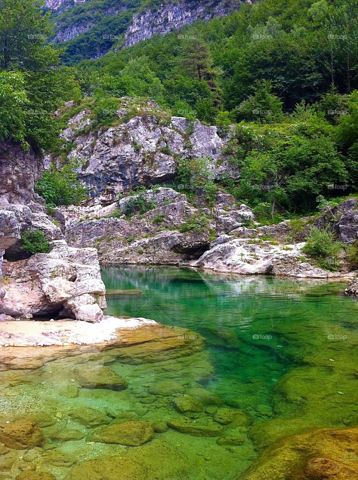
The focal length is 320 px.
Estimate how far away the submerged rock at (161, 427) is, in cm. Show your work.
Edge pixels: (153, 427), (168, 427)
Real size ~ 22.4 cm
Size in pixels = 168 - 153 = 15 px
Distance from the camera = focal length * real size / size in pixels = 320 * 22.4 / 15 = 477.9 cm
